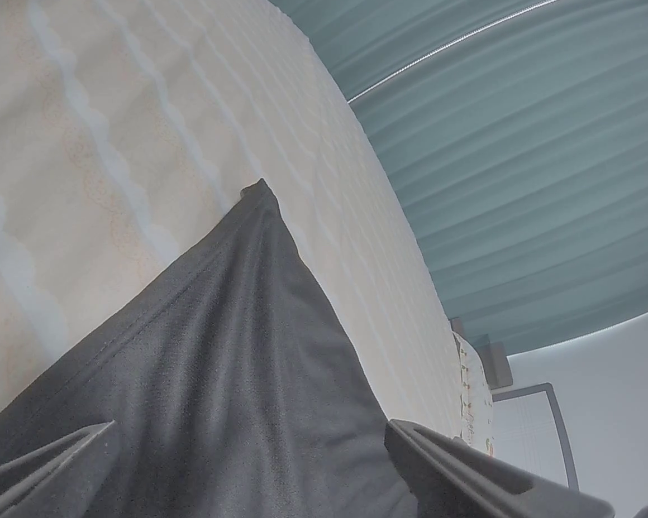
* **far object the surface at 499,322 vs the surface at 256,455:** surface at 499,322
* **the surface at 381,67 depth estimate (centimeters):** 127
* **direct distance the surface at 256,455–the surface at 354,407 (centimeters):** 14
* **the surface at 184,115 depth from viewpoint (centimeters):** 21
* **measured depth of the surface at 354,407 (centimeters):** 26
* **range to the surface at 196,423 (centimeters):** 12
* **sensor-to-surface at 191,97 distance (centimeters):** 22
